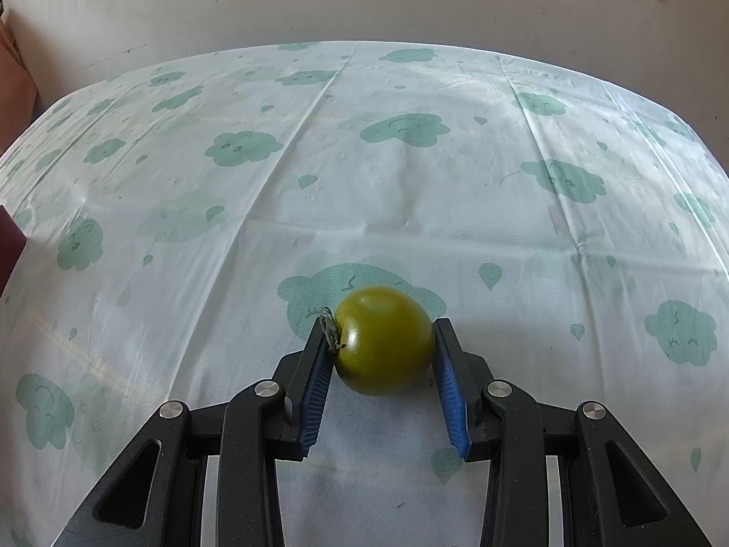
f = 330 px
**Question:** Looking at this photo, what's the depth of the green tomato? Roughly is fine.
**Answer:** 0.10 meters

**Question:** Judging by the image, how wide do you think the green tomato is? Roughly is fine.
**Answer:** 0.03 meters

